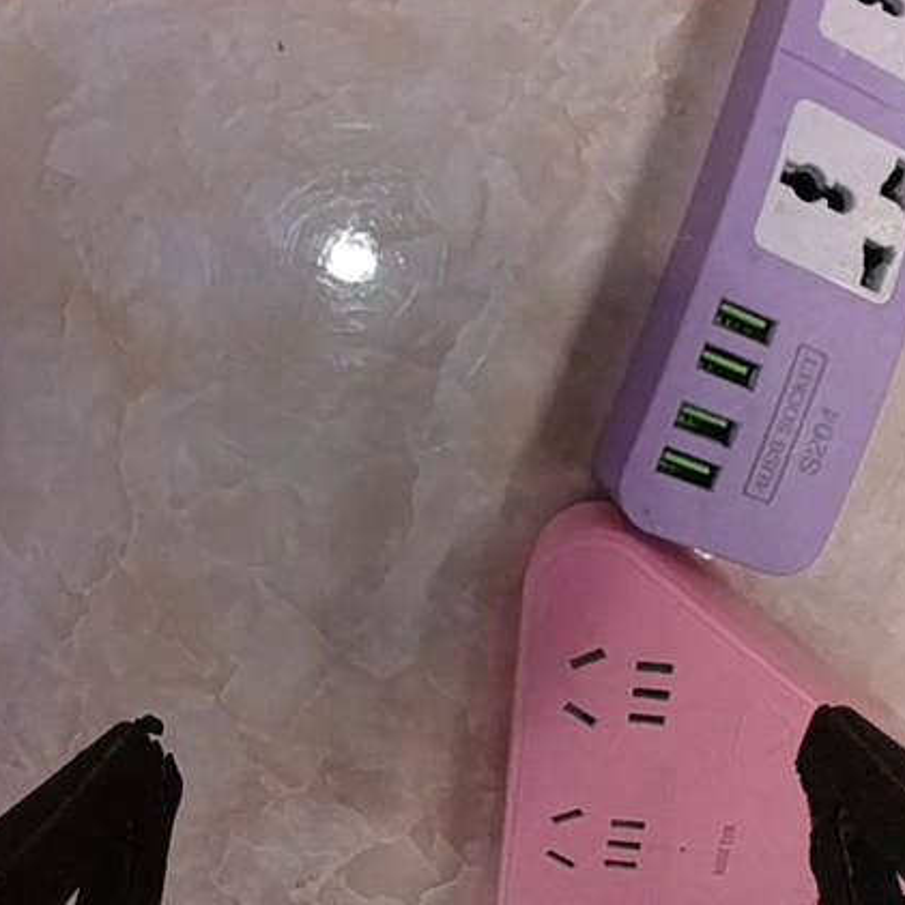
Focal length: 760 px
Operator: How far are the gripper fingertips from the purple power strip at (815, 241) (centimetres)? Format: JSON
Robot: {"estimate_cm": 11.6}
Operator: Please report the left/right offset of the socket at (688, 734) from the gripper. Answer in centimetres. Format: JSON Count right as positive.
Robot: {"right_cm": 4.5}
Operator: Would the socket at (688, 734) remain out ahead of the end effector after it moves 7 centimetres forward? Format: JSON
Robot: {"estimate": false}
